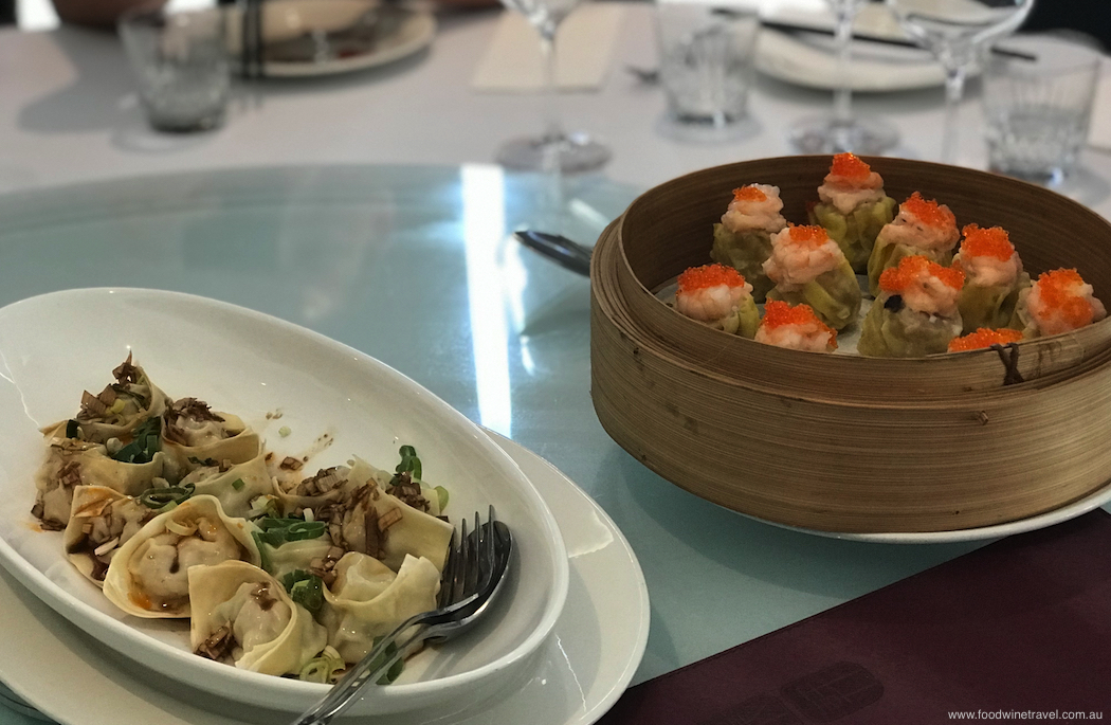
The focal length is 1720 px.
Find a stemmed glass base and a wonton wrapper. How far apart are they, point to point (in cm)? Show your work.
Stemmed glass base: at (554, 153), depth ~ 111.6 cm
Wonton wrapper: at (174, 556), depth ~ 65.5 cm
Difference in the image plane ~ 25.5 cm
Depth difference = 111.6 - 65.5 = 46.1 cm
Straight-line distance = sqrt(difference in the image plane**2 + depth difference**2) = sqrt(25.5**2 + 46.1**2) = 52.7 cm
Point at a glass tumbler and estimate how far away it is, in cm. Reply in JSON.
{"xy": [1040, 106], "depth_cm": 102.1}
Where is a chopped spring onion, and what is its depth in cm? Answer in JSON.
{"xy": [289, 530], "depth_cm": 66.5}
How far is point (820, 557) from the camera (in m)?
0.69
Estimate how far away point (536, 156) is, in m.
1.12
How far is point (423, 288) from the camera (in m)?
0.88
